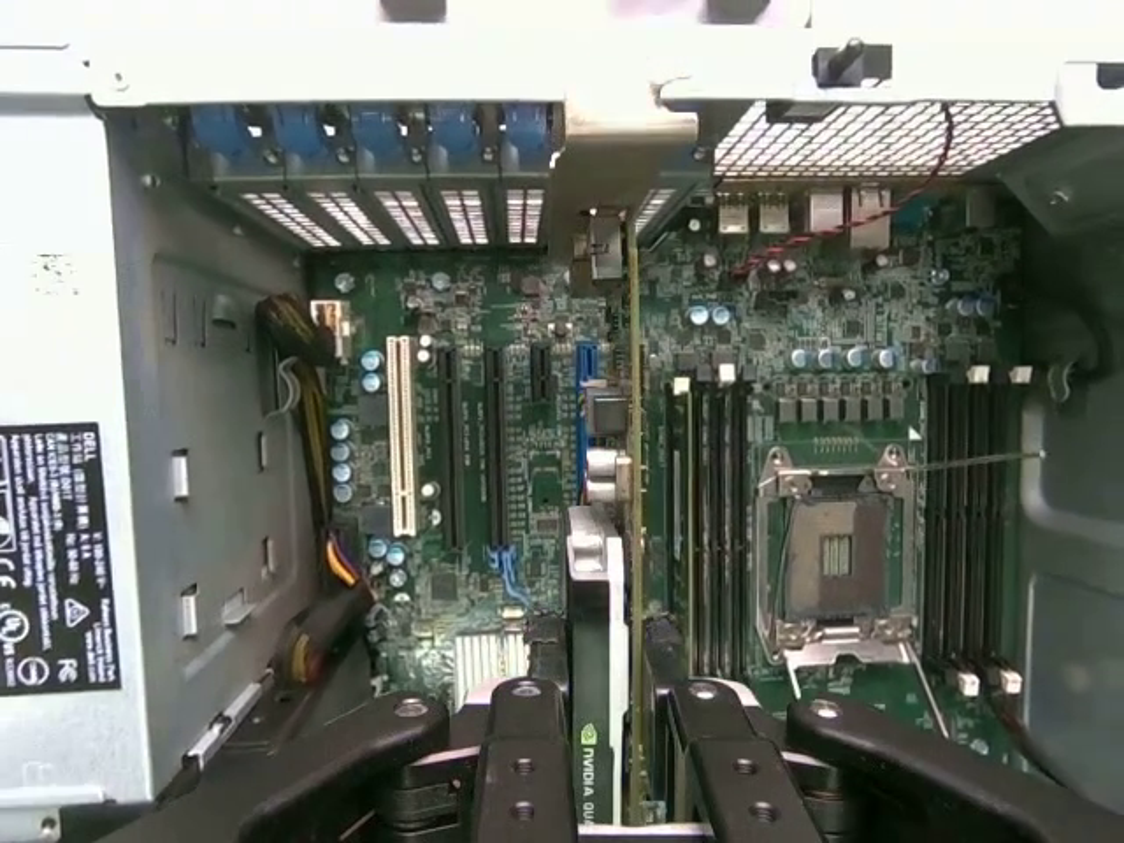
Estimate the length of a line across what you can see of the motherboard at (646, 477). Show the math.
Actual span: about 31.7 cm
Opposite edges: (332, 477), (1015, 477)
Span in pixels = 1015 - 332 = 683 px
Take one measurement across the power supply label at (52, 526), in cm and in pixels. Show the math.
Actual span: about 6.4 cm
Opposite edges: (48, 425), (60, 692)
Span in pixels = sqrt((60 - 48)^2 + (692 - 425)^2) = 267 px
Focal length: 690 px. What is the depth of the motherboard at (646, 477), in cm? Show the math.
Distance = focal length * actual span / span in pixels = 690 * 31.7 / 683 = 32.0 cm
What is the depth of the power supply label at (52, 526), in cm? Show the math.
Distance = focal length * actual span / span in pixels = 690 * 6.4 / 267 = 16.5 cm
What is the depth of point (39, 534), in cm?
16.0
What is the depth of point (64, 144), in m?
0.155
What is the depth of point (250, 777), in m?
0.083
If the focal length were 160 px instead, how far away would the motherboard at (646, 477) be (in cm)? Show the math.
Distance = focal length * actual span / span in pixels = 160 * 31.7 / 683 = 7.4 cm
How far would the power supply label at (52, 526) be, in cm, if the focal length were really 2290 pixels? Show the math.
Distance = focal length * actual span / span in pixels = 2290 * 6.4 / 267 = 54.9 cm
